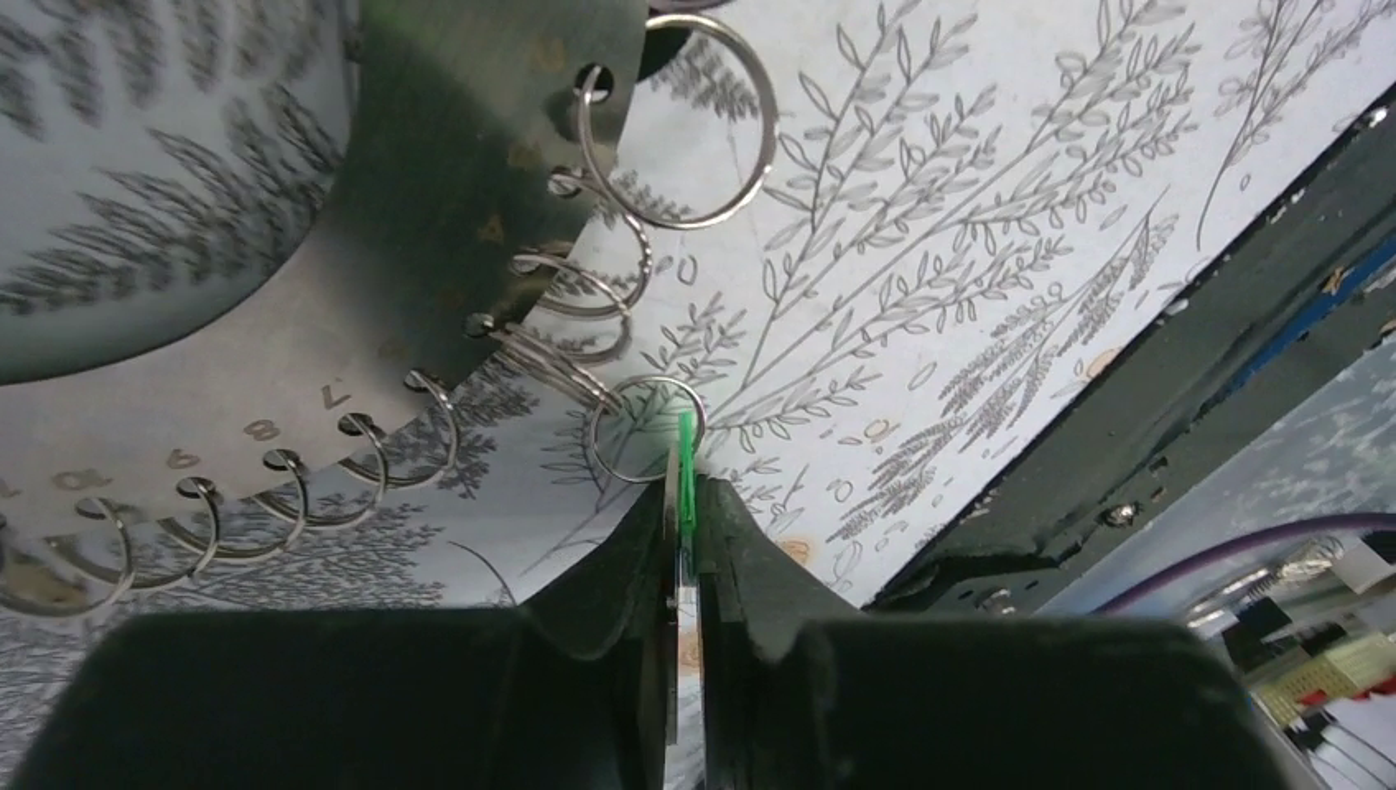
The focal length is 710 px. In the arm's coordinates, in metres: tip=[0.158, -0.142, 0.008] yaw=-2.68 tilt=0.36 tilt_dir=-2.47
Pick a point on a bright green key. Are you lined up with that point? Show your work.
Bright green key: at (685, 448)
Where the gripper would land: (691, 491)
Error right in the image ≈ -0.002 m
Error up in the image ≈ 0.019 m
Image right, in the arm's axes = (cos(yaw), sin(yaw)) = (cos(-2.68), sin(-2.68)) = (-0.895, -0.445)
Image up, in the arm's axes = (-sin(yaw), cos(yaw)) = (0.445, -0.895)
Move = error right × image right + error up × image up = -0.002 × (-0.895, -0.445) + 0.019 × (0.445, -0.895) = (0.010, -0.016) m
New position = tip + move = (0.158, -0.142) + (0.010, -0.016) = (0.168, -0.158) m
Distance to move = √(0.010² + (-0.016)²) = 0.019 m
Lined up (within 0.02 m)? 0.019 < 0.02, so yes
